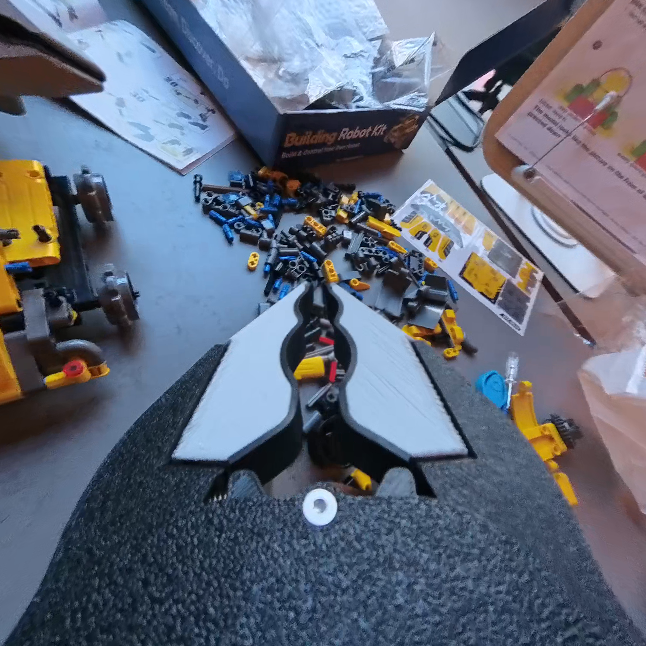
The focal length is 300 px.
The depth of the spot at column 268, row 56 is 35.8 cm.
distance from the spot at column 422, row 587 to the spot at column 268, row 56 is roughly 49.0 cm
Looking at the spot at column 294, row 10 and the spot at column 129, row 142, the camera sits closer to the spot at column 129, row 142.
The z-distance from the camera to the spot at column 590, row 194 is 31.3 cm.
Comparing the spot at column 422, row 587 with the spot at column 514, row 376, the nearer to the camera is the spot at column 422, row 587.
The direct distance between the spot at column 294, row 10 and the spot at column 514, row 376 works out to 44.4 cm.
